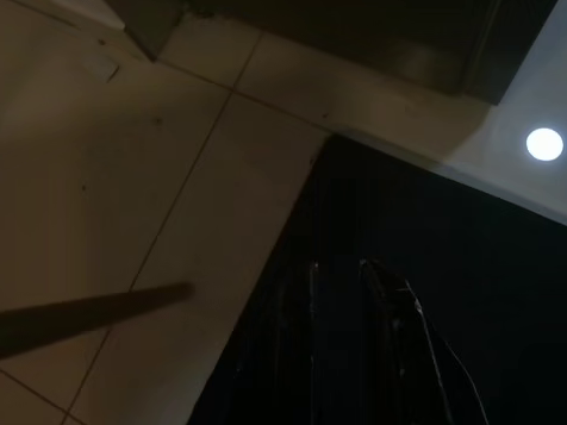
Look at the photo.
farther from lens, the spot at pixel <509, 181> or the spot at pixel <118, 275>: the spot at pixel <118, 275>
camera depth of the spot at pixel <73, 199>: 91.3 centimeters
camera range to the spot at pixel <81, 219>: 90.2 centimeters
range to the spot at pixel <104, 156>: 91.9 centimeters
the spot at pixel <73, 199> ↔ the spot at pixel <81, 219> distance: 4.4 centimeters
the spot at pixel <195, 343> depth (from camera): 81.5 centimeters
